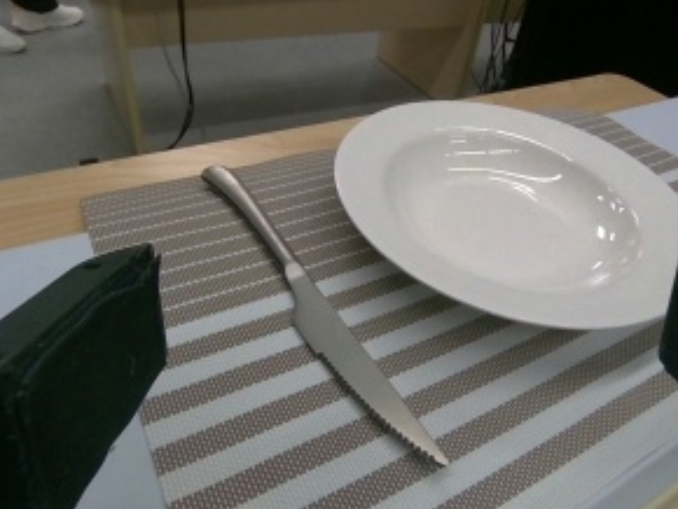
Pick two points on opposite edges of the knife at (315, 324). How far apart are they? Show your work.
Actual span: about 1.9 cm
Edge pixels: (303, 334), (333, 311)
Apparent span = sqrt((333 - 303)^2 + (334 - 311)^2) = 38 px
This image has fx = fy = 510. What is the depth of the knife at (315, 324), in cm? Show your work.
Distance = focal length * actual span / apparent span = 510 * 1.9 / 38 = 25.5 cm
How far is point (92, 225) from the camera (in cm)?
28.8
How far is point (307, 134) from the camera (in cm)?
42.9
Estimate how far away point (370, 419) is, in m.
0.22
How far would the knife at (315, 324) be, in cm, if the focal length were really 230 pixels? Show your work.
Distance = focal length * actual span / apparent span = 230 * 1.9 / 38 = 11.5 cm
